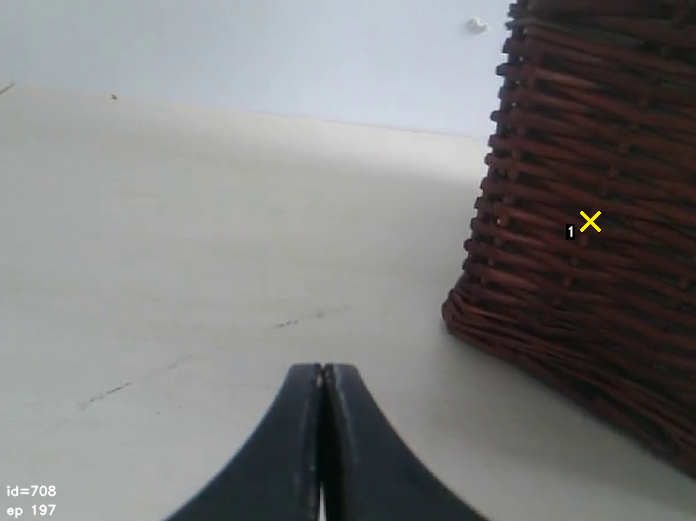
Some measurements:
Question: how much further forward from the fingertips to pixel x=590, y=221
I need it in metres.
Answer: Something like 0.15 metres.

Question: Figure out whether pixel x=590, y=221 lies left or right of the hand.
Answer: Right, judging by the image.

